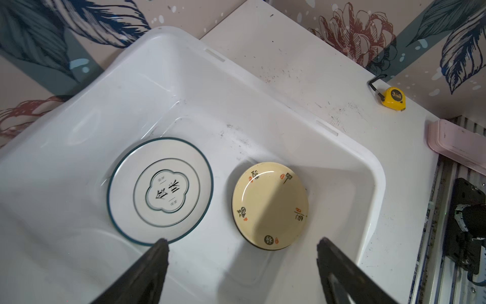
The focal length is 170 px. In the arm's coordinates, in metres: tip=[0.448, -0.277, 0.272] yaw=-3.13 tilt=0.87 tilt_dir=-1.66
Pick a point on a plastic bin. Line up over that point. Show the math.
Plastic bin: pixel (183, 78)
Going straight down, the gripper lands at: (224, 231)
Gap right in the picture ≈ -0.093 m
Gap up in the picture ≈ 0.264 m
Picture right, in the arm's axes = (cos(yaw), sin(yaw)) = (cos(-3.13), sin(-3.13)) = (-1.000, -0.012)
Picture up, in the arm's axes = (-sin(yaw), cos(yaw)) = (0.012, -1.000)
Move = gap right * picture right + gap up * picture up = -0.093 * (-1.000, -0.012) + 0.264 * (0.012, -1.000) = (0.096, -0.263) m
New position = tip + move = (0.448, -0.277) + (0.096, -0.263) = (0.544, -0.540) m
Length of the move = sqrt(0.096^2 + (-0.263)^2) = 0.280 m
Lined up before the move (within 0.02 m)? 0.280 >= 0.02, so no
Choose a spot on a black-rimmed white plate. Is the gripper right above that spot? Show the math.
Black-rimmed white plate: pixel (160, 191)
Going straight down, the gripper lands at: (224, 231)
Gap right in the picture ≈ -0.122 m
Gap up in the picture ≈ 0.066 m
Picture right, in the arm's axes = (cos(yaw), sin(yaw)) = (cos(-3.13), sin(-3.13)) = (-1.000, -0.012)
Picture up, in the arm's axes = (-sin(yaw), cos(yaw)) = (0.012, -1.000)
Move = gap right * picture right + gap up * picture up = -0.122 * (-1.000, -0.012) + 0.066 * (0.012, -1.000) = (0.123, -0.065) m
New position = tip + move = (0.448, -0.277) + (0.123, -0.065) = (0.571, -0.342) m
Length of the move = sqrt(0.123^2 + (-0.065)^2) = 0.139 m
Lined up (within 0.02 m)? 0.139 >= 0.02, so no
